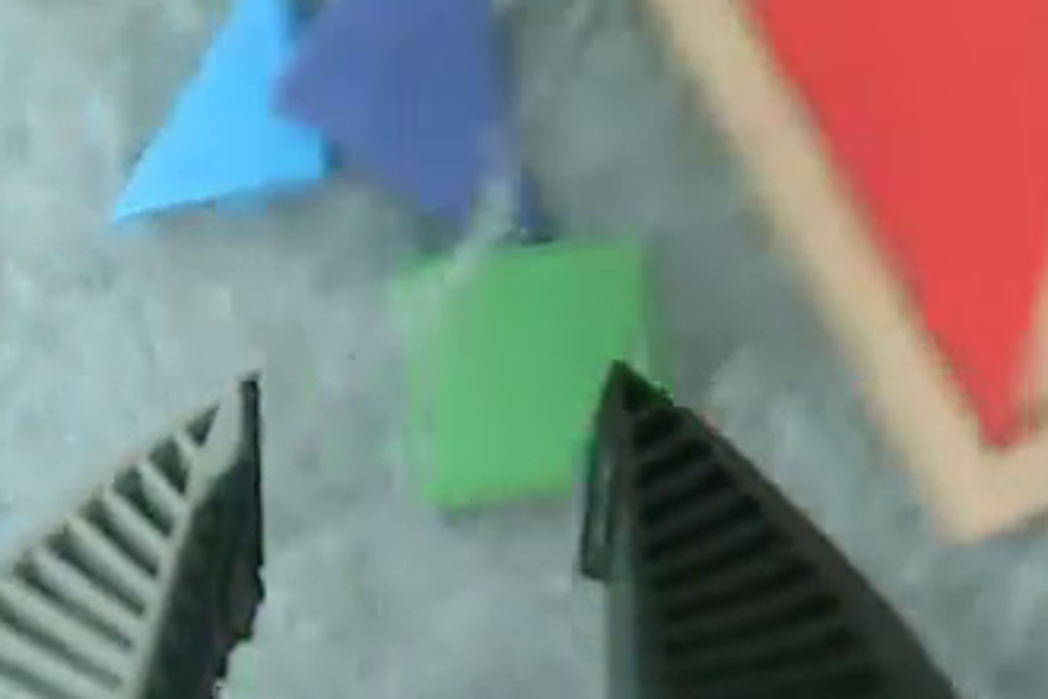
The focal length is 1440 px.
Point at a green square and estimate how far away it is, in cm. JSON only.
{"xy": [512, 366], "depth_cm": 19.0}
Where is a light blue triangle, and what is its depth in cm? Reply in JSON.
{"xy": [223, 96], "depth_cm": 19.8}
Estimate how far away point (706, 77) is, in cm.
20.4
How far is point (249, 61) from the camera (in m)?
0.197
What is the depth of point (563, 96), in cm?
20.7
